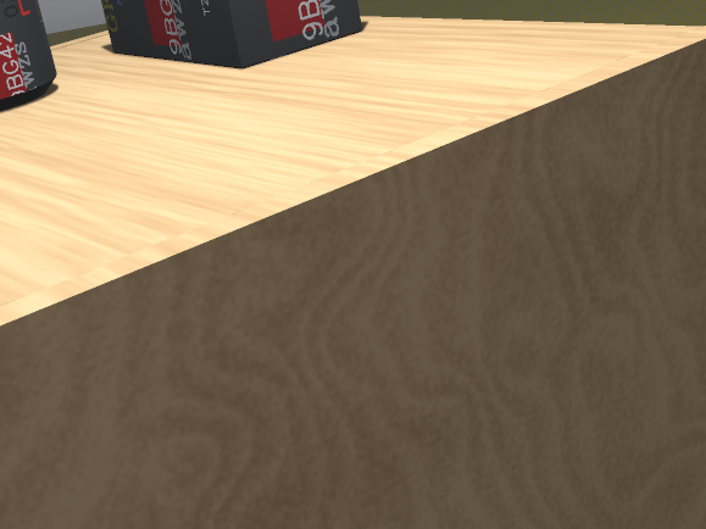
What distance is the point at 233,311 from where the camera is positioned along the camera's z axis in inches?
11.96

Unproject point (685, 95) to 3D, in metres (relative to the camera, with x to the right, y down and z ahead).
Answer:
(0.111, -0.056, 0.402)

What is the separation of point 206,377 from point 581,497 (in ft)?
0.538

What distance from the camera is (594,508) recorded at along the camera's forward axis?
0.414 meters

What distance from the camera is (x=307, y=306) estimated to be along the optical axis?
0.319 metres

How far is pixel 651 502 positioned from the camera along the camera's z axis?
1.424 feet

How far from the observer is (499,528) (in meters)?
0.384

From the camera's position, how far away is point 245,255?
11.93 inches

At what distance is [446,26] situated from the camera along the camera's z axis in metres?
0.507

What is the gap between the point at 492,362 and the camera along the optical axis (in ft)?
1.207

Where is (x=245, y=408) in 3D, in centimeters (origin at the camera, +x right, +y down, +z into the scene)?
(-2.8, 3.8, 31.2)

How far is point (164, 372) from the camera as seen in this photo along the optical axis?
0.294 meters

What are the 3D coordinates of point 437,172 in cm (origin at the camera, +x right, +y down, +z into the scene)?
(2.4, -2.6, 33.9)

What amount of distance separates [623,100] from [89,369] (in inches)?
7.74
